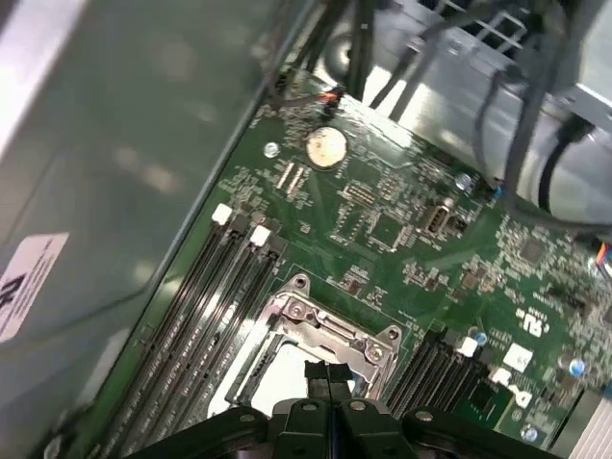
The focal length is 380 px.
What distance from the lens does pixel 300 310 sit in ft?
0.64

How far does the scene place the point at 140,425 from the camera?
0.20m

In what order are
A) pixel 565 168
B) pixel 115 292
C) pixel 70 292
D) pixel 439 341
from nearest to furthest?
pixel 70 292 < pixel 115 292 < pixel 439 341 < pixel 565 168

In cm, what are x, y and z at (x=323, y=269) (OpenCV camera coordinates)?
(0.9, 2.1, 20.0)

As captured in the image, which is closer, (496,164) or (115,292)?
(115,292)

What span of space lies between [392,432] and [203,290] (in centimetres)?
12.8

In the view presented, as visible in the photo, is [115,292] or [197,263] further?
[197,263]

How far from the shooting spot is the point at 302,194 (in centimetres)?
19.9

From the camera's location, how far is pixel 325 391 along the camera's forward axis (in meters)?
0.13

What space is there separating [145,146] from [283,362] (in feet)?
0.42

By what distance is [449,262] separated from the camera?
202 millimetres

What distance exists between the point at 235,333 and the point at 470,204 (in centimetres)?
14.1

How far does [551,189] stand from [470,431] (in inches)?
6.69

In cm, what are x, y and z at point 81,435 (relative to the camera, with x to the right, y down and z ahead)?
(-11.9, 10.9, 19.7)

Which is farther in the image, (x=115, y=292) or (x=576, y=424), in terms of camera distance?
(x=576, y=424)

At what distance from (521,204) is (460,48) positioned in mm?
92

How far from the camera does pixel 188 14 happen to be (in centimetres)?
8.9

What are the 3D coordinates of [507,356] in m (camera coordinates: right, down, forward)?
(0.110, 0.069, 0.204)

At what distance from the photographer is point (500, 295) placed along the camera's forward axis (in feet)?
0.67

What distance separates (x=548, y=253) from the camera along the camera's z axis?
20.3 cm

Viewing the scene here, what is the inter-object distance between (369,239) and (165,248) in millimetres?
103

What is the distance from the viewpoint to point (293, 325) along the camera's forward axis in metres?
0.19

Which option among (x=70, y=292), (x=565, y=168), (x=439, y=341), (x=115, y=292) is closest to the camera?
(x=70, y=292)
